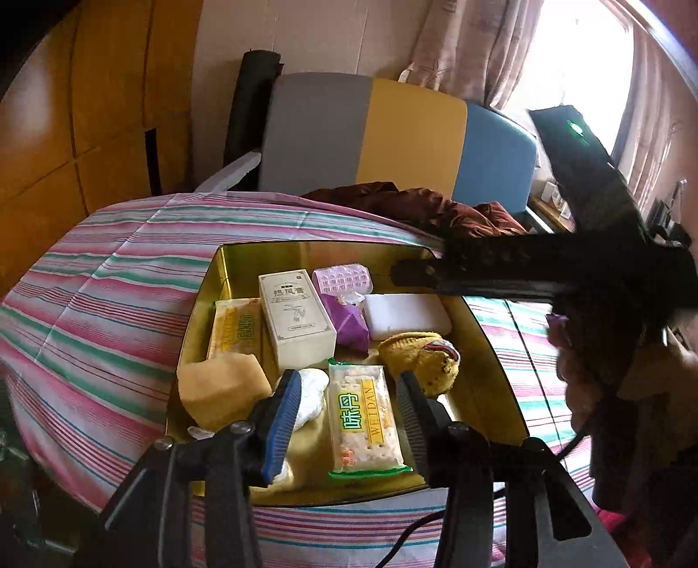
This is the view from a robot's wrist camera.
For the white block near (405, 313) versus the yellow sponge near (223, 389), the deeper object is the white block.
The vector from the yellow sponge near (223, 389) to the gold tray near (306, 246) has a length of two hundred ten millimetres.
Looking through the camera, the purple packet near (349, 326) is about two hundred fifty-two millimetres away.
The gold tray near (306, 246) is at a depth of three hundred twenty-three millimetres.
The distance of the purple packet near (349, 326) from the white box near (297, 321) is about fifty-three millimetres.
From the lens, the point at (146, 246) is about three hundred sixty-two millimetres away.
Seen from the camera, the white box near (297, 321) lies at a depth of two hundred twenty-three millimetres.
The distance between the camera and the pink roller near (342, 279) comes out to three hundred seven millimetres.
